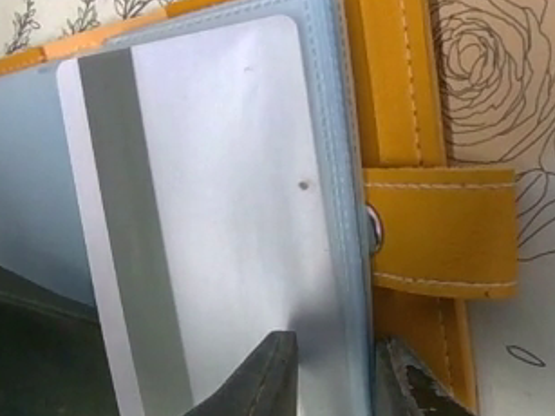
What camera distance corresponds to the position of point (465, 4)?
13.7 centimetres

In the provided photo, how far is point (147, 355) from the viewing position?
17.0 centimetres

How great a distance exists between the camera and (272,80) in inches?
5.65

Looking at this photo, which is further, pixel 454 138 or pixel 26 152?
pixel 26 152

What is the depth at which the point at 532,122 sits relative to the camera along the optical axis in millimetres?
131

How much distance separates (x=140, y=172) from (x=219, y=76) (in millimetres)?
29

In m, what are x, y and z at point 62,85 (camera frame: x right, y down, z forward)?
(-0.046, -0.026, 0.174)

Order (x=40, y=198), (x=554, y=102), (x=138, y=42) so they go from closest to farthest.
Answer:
(x=554, y=102)
(x=138, y=42)
(x=40, y=198)

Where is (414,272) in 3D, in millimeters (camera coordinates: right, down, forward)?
(24, 11, 133)

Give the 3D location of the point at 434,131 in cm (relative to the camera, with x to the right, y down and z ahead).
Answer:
(2.8, -1.3, 13.5)

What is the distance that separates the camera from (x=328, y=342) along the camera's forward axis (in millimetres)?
145

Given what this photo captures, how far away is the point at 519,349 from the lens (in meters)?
0.136

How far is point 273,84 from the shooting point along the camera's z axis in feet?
0.471

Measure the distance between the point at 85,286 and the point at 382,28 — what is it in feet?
0.347

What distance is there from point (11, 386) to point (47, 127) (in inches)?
2.54

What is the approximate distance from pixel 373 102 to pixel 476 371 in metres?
0.053

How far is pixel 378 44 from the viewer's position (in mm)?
139

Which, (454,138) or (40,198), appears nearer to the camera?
(454,138)

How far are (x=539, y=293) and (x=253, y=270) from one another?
5.4 centimetres

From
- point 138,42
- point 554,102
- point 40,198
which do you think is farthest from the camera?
point 40,198

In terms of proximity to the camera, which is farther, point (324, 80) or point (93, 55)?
point (93, 55)

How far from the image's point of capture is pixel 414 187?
5.20 inches
